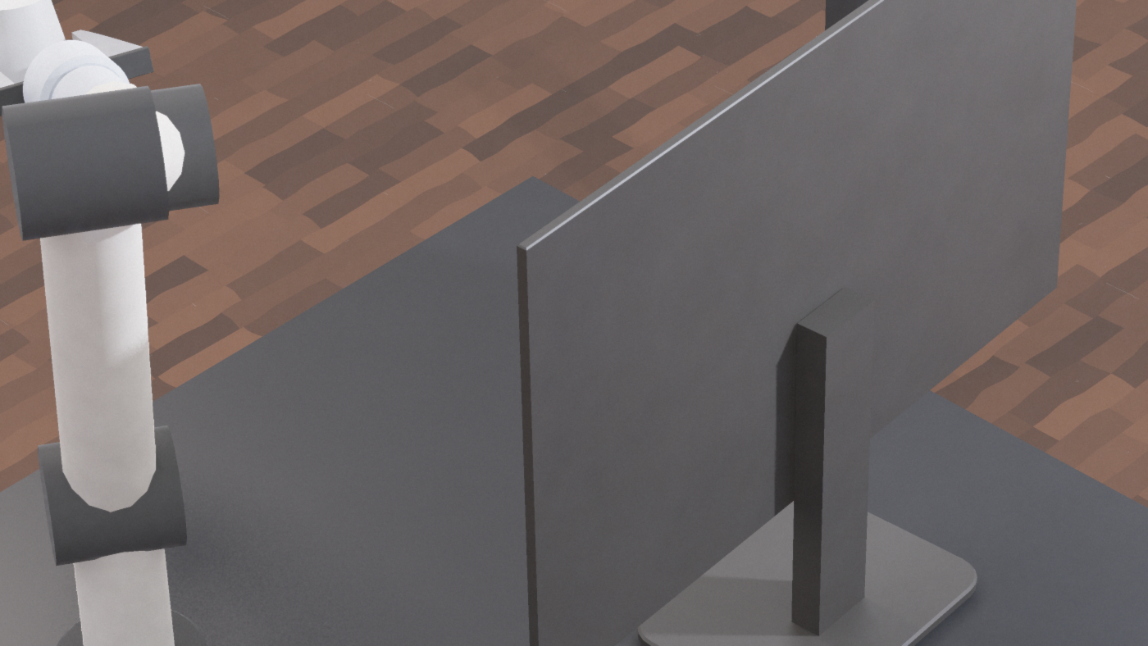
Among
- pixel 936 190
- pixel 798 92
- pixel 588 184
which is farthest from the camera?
pixel 588 184

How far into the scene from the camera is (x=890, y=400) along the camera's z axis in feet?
9.342

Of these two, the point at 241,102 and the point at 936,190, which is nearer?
the point at 936,190

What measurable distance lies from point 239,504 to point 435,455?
0.516 feet

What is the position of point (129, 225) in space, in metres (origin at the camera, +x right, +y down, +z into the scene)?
(-0.277, -0.061, 2.450)

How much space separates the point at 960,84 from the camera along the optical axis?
2748 millimetres

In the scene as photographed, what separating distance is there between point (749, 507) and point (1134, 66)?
1.948 m

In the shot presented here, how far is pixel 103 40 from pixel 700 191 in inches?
23.32

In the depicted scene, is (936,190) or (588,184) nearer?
(936,190)

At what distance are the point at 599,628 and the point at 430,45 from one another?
81.42 inches

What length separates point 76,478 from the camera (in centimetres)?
265.9

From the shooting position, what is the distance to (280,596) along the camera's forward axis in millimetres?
2903

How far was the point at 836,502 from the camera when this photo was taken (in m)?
2.784

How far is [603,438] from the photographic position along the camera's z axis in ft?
8.376

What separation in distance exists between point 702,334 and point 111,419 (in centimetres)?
39.4

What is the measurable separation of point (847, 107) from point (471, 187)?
178.3 cm

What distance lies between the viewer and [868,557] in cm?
291.1

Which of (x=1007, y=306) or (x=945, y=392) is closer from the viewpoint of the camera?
(x=1007, y=306)

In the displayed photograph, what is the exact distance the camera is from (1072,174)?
14.419ft

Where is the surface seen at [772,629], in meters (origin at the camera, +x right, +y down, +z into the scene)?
(0.144, 0.222, 2.848)

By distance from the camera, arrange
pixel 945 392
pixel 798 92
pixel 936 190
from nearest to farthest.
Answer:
1. pixel 798 92
2. pixel 936 190
3. pixel 945 392

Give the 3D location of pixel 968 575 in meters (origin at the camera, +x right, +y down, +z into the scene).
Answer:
(0.290, 0.185, 2.893)

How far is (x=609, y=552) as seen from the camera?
8.582 ft
